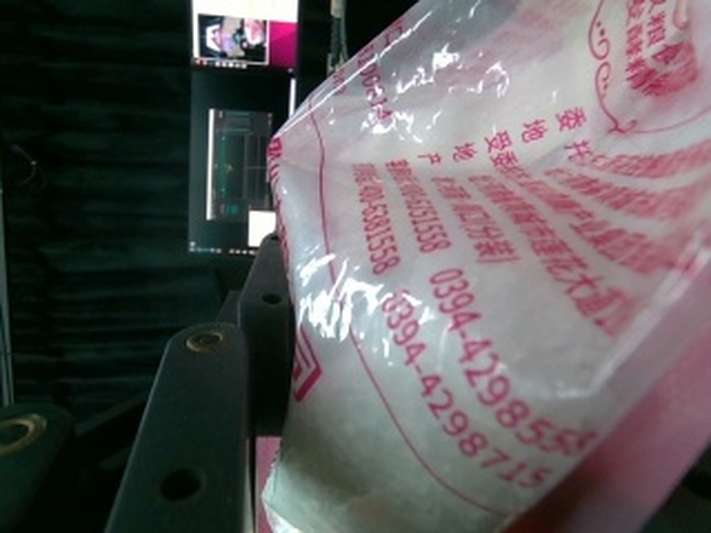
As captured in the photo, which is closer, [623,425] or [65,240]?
[623,425]

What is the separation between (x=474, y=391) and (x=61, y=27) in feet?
9.639

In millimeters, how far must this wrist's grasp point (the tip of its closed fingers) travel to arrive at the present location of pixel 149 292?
2726

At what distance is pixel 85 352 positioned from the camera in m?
2.653

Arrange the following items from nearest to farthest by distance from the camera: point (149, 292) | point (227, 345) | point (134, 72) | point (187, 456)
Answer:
1. point (187, 456)
2. point (227, 345)
3. point (134, 72)
4. point (149, 292)

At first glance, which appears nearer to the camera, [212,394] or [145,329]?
[212,394]

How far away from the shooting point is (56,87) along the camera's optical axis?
2367 millimetres

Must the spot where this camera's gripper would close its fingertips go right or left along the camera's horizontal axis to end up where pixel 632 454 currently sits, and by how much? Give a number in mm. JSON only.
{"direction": "right", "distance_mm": 25}

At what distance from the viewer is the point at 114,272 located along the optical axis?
256.5cm

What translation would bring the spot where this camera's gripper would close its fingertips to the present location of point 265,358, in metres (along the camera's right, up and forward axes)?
(-0.023, -0.014, -0.027)

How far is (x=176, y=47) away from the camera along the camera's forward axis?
7.722 ft

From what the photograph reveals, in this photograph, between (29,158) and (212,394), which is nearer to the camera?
(212,394)

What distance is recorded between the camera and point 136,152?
8.010ft

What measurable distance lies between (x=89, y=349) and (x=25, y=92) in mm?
1383

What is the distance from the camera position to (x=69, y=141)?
2.421m

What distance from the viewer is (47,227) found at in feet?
8.223

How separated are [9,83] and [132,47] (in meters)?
0.648

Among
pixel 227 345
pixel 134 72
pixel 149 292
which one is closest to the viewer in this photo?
pixel 227 345

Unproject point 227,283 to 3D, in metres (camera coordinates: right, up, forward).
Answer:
(-0.655, -0.086, 2.458)

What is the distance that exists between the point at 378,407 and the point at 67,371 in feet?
10.258

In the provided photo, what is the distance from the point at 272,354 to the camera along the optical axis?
8.5 cm

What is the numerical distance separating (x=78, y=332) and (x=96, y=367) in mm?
224

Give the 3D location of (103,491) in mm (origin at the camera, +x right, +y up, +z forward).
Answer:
(-35, -31, 65)

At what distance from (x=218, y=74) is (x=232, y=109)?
0.527 ft

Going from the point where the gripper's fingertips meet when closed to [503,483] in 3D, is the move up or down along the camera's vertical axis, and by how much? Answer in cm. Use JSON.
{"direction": "down", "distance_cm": 2.5}

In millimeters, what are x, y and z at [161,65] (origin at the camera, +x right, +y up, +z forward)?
(-967, 1000, 2366)

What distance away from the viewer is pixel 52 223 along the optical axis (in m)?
2.501
